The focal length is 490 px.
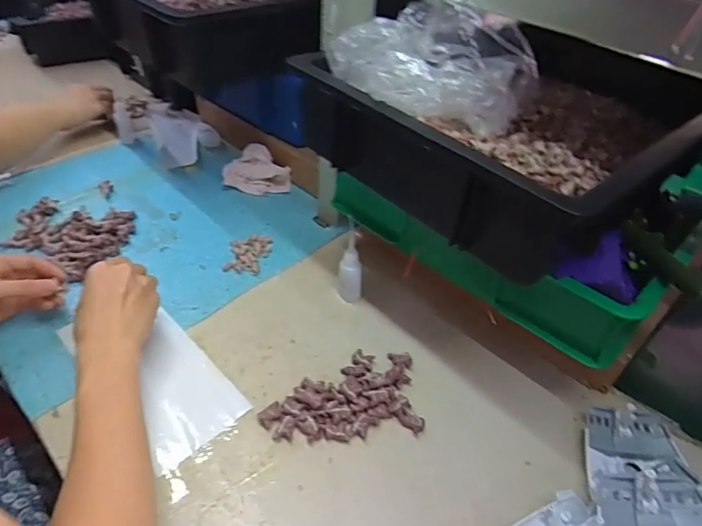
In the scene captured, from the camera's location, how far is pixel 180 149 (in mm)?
800

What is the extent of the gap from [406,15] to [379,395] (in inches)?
14.70

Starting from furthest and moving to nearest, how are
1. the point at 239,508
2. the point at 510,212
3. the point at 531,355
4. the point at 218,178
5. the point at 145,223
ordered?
1. the point at 218,178
2. the point at 145,223
3. the point at 531,355
4. the point at 239,508
5. the point at 510,212

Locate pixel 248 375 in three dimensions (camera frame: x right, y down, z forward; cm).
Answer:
(-10.3, 11.4, 49.8)

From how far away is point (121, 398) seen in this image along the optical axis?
0.377 metres

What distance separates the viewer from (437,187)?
1.306 feet

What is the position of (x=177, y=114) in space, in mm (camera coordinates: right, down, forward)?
(-319, -272, 905)

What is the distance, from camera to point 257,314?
56.2cm

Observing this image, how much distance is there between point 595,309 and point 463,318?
21.2 centimetres

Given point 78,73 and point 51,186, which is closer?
point 51,186

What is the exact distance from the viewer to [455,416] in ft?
1.543

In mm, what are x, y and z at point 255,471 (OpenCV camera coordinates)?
(-82, 179, 424)

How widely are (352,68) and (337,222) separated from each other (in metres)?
0.278

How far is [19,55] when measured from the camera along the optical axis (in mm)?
1065

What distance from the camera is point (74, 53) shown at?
102.5 centimetres

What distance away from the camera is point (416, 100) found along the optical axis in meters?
0.418

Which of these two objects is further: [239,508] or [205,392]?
[205,392]

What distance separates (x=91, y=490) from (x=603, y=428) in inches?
16.81

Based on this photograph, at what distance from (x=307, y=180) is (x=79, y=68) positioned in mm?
665

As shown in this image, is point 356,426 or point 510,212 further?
point 356,426

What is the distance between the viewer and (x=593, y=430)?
0.462 m

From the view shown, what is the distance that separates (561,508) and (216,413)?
306 millimetres

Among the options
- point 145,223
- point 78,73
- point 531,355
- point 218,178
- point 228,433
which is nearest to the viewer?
point 228,433
